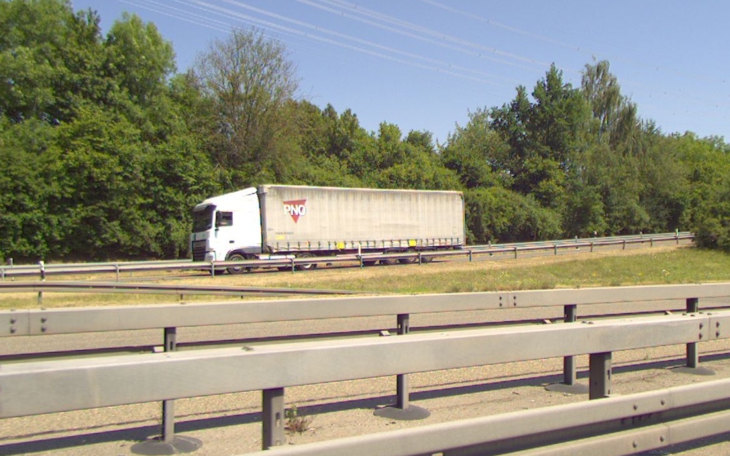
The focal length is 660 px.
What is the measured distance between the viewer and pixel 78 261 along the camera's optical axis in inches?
1273

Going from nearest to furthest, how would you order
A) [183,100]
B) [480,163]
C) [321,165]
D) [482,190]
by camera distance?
[183,100] → [321,165] → [482,190] → [480,163]

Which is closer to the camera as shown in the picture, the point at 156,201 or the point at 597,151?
the point at 156,201

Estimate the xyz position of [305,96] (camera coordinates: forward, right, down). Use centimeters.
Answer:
(4341, -384, -823)

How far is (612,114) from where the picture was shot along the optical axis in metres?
71.6

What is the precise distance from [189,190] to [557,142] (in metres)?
34.7

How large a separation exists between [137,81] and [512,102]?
36.4 meters

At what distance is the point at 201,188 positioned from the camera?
38864 mm

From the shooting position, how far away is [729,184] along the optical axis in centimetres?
4873

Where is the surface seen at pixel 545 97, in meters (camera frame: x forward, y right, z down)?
(62.30, 17.29, -11.96)

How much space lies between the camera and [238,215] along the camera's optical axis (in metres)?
34.1

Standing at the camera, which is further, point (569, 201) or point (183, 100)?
point (569, 201)

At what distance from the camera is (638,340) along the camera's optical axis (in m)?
3.83

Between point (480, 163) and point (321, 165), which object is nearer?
point (321, 165)

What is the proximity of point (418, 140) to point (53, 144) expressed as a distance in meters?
29.4

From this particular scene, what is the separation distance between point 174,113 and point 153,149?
2538mm

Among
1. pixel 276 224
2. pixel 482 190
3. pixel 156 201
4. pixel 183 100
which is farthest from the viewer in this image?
pixel 482 190

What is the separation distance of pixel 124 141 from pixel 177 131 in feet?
10.7

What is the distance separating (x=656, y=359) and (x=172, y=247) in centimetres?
3286

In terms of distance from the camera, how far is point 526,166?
58.9 metres

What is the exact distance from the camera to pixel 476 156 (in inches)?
2335

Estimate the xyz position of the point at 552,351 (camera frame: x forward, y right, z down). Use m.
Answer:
(3.46, 1.00, 0.63)

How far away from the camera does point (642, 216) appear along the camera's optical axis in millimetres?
69458
